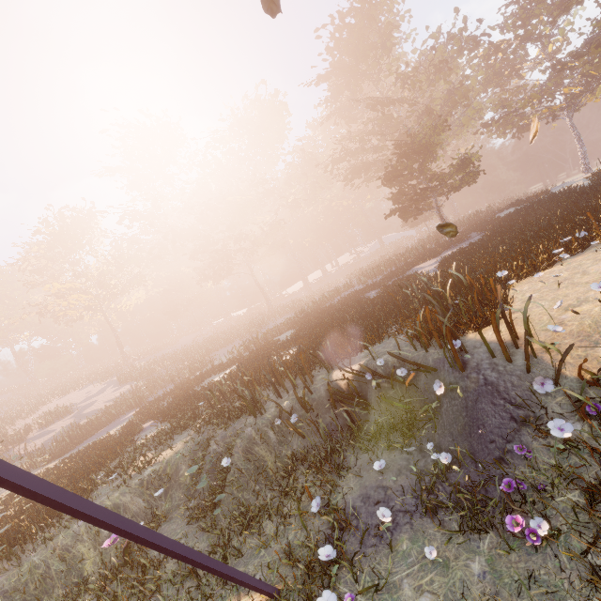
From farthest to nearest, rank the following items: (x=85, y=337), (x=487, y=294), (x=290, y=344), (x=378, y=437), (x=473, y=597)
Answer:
(x=85, y=337) > (x=290, y=344) > (x=487, y=294) > (x=378, y=437) > (x=473, y=597)

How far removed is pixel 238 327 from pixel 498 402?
42420 mm

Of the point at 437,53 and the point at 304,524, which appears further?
the point at 437,53

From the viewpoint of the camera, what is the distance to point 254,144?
5159cm

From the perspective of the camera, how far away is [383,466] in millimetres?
5211

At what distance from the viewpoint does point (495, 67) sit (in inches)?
1332

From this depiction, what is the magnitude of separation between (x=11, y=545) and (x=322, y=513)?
9102 millimetres

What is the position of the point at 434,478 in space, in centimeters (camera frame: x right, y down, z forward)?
(204, 271, 458)

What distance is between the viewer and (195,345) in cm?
4456

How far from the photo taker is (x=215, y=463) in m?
8.21

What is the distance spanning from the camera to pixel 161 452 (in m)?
10.1

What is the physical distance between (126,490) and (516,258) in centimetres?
1401

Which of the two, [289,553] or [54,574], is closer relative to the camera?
[289,553]

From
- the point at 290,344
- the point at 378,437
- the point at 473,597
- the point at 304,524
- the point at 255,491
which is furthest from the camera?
the point at 290,344

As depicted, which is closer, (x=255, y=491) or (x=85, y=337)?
(x=255, y=491)

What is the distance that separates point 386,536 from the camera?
436 cm

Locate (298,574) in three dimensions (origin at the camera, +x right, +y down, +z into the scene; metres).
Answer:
(-0.04, 4.10, 4.50)

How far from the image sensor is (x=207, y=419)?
1128cm

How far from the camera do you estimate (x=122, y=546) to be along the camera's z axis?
23.4 feet

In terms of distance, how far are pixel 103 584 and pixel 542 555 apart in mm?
8213

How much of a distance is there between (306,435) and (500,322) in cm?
544

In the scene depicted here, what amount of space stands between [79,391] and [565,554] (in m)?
55.6

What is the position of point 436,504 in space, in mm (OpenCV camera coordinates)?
(1983, 2984, 4391)
